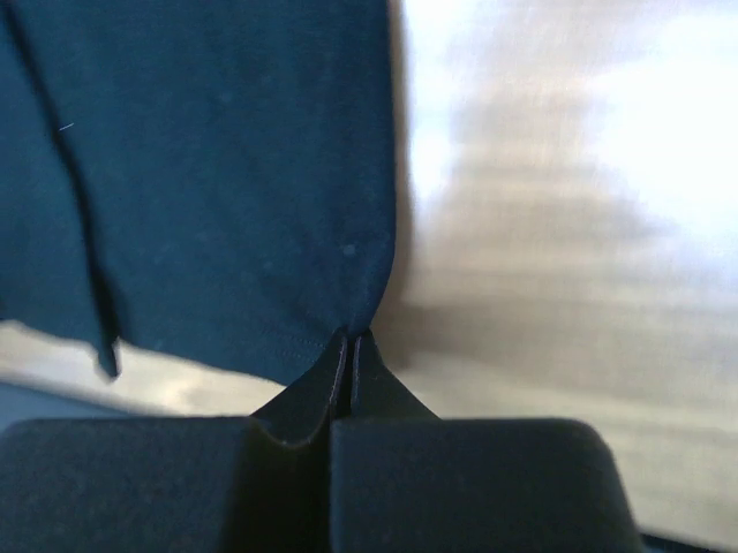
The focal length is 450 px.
[request] Depth of the surface at (676,495) minus depth of the surface at (359,517)? Give it in mm. Return JSON.
[reply] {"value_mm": 116}
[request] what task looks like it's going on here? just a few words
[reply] handling or folding a cloth
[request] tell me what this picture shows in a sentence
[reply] a dark gripper is pinching the edge of a dark blue cloth lying on a light, shiny wood-look surface.
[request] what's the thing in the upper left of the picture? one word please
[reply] cloth
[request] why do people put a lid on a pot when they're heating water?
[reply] a lid keeps the heat in, so the water boils faster.
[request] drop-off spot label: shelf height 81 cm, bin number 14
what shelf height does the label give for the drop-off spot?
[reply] the label gives a shelf height of 81 cm.
